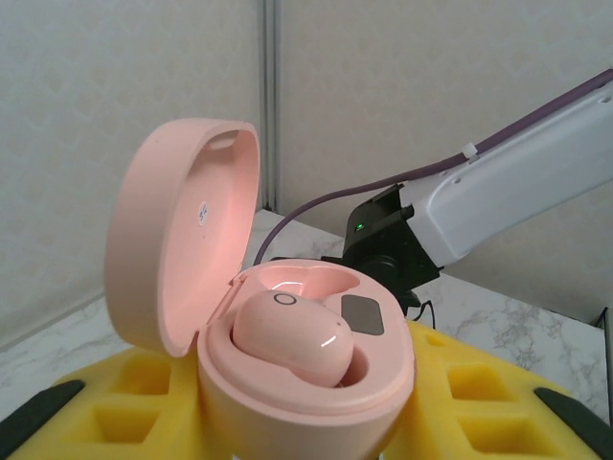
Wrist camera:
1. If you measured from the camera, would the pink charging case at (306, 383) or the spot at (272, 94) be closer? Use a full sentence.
Between the pink charging case at (306, 383) and the spot at (272, 94), the one that comes first in depth is the pink charging case at (306, 383).
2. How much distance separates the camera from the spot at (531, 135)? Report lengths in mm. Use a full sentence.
From the lens, the spot at (531, 135) is about 237 mm away.
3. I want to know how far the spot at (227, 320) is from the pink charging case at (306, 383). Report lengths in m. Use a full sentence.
As the crow flies, the spot at (227, 320) to the pink charging case at (306, 383) is 0.022 m.
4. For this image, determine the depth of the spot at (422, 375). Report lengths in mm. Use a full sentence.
Relative to the camera, the spot at (422, 375) sits at a depth of 63 mm.
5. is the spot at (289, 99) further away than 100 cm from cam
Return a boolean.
false
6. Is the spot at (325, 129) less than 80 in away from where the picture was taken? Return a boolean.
true
